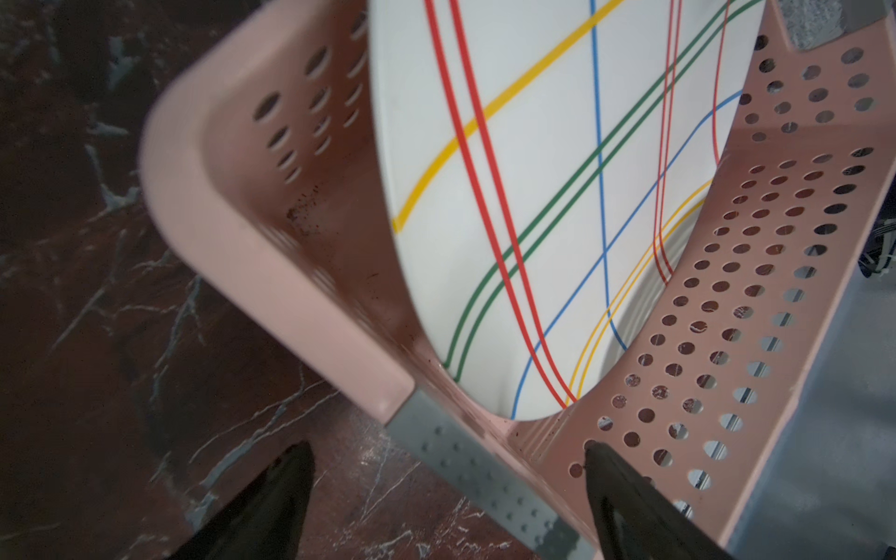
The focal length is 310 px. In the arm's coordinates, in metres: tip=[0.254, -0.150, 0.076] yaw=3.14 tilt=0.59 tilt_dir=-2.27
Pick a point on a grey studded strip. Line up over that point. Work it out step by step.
Grey studded strip: pixel (484, 475)
Spot straight below the gripper: (447, 456)
Error right in the image ≈ 0.001 m
Error up in the image ≈ 0.007 m, after correcting for the viewing angle (in raw pixels, the point is below the landing spot)
Image right, in the arm's axes = (cos(yaw), sin(yaw)) = (cos(3.14), sin(3.14)) = (-1.000, 0.002)
Image up, in the arm's axes = (-sin(yaw), cos(yaw)) = (-0.002, -1.000)
Move = error right × image right + error up × image up = 0.001 × (-1.000, 0.002) + 0.007 × (-0.002, -1.000) = (-0.001, -0.007) m
New position = tip + move = (0.254, -0.150) + (-0.001, -0.007) = (0.253, -0.157) m
Length of the move = √((-0.001)² + (-0.007)²) = 0.007 m
Already lined up (within 0.02 m)? 0.007 < 0.02, so yes
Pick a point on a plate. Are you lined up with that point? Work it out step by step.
Plate: pixel (533, 194)
Spot straight below the gripper: (447, 456)
Error right in the image ≈ 0.028 m
Error up in the image ≈ 0.075 m
Image right, in the arm's axes = (cos(yaw), sin(yaw)) = (cos(3.14), sin(3.14)) = (-1.000, 0.002)
Image up, in the arm's axes = (-sin(yaw), cos(yaw)) = (-0.002, -1.000)
Move = error right × image right + error up × image up = 0.028 × (-1.000, 0.002) + 0.075 × (-0.002, -1.000) = (-0.028, -0.075) m
New position = tip + move = (0.254, -0.150) + (-0.028, -0.075) = (0.226, -0.225) m
Length of the move = √((-0.028)² + (-0.075)²) = 0.080 m
Lined up (within 0.02 m)? 0.080 ≥ 0.02, so no
